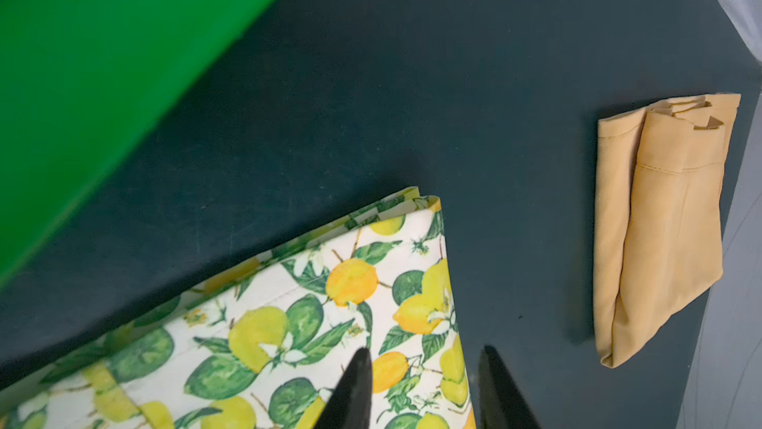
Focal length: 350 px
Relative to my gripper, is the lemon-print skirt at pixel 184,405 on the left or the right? For the lemon-print skirt at pixel 184,405, it's left.
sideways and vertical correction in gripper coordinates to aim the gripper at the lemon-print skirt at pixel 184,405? Go 84 millimetres left and 37 millimetres down.
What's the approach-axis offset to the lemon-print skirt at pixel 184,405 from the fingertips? 17 millimetres or so.
